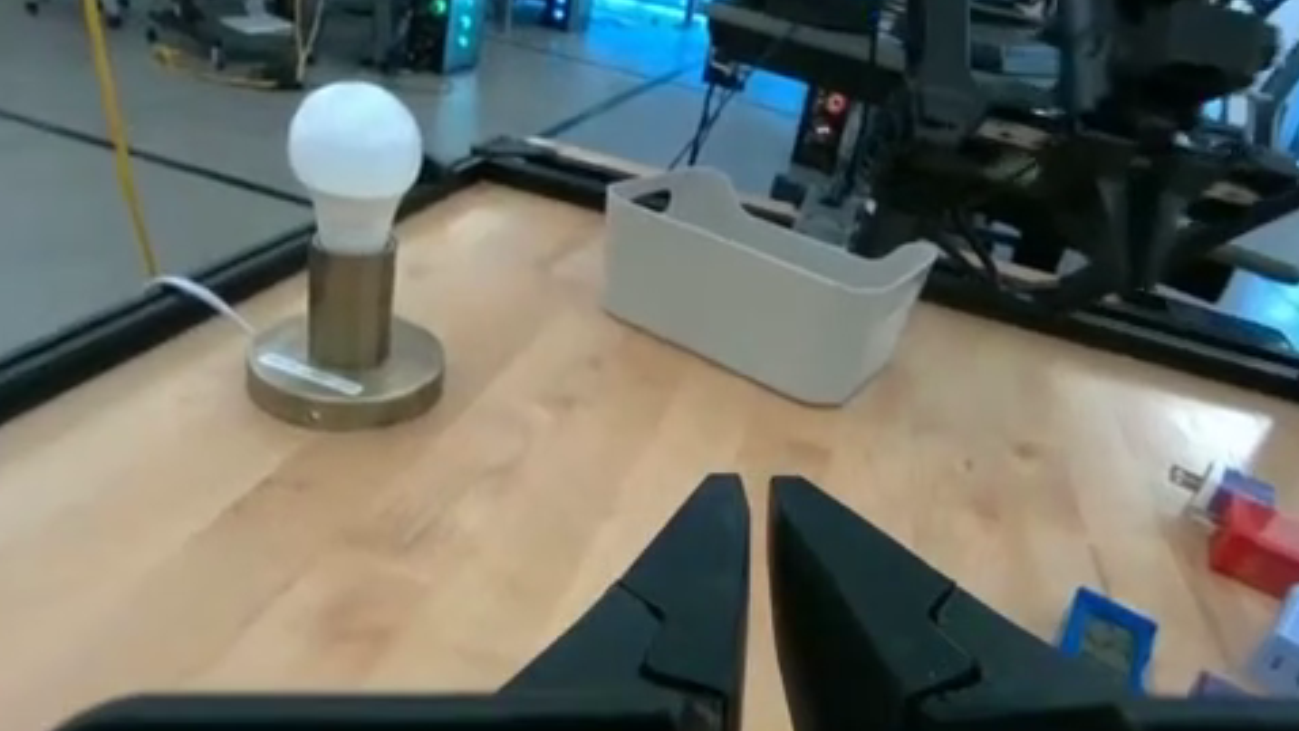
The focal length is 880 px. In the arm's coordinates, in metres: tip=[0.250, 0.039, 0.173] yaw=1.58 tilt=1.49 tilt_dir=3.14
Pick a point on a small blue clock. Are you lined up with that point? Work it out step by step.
Small blue clock: pixel (1110, 631)
Spot straight below the gripper: below the picture
Offset right in the picture: about 0.213 m
Offset up in the picture: about 0.203 m
Picture right, in the arm's axes = (cos(yaw), sin(yaw)) = (cos(1.58), sin(1.58)) = (-0.009, 1.000)
Picture up, in the arm's axes = (-sin(yaw), cos(yaw)) = (-1.000, -0.009)
Move = offset right * picture right + offset up * picture up = 0.213 * (-0.009, 1.000) + 0.203 * (-1.000, -0.009) = (-0.205, 0.211) m
Goal = tip + move = (0.250, 0.039) + (-0.205, 0.211) = (0.045, 0.250) m
Length of the move = sqrt((-0.205)^2 + 0.211^2) = 0.294 m
Lined up (within 0.02 m)? 0.294 >= 0.02, so no
